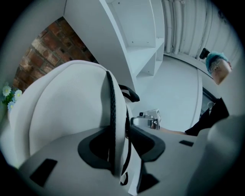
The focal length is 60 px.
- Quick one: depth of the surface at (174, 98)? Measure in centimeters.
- 65.5 centimeters
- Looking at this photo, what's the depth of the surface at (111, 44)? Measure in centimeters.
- 14.3 centimeters
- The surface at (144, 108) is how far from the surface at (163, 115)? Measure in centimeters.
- 27.4 centimeters
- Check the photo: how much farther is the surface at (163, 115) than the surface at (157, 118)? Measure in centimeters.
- 43.2 centimeters
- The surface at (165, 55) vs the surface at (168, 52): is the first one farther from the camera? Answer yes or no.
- yes
